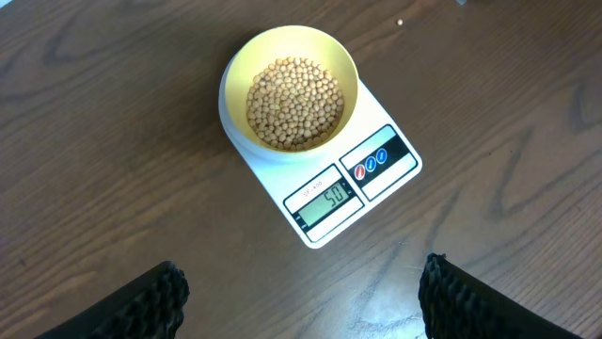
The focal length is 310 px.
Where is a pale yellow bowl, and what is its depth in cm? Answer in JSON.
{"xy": [302, 41], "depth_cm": 29.3}
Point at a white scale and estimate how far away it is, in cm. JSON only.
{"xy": [324, 189], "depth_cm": 31.7}
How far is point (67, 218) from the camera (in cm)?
33.8
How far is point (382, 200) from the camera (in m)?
0.333
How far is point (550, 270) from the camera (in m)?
0.319
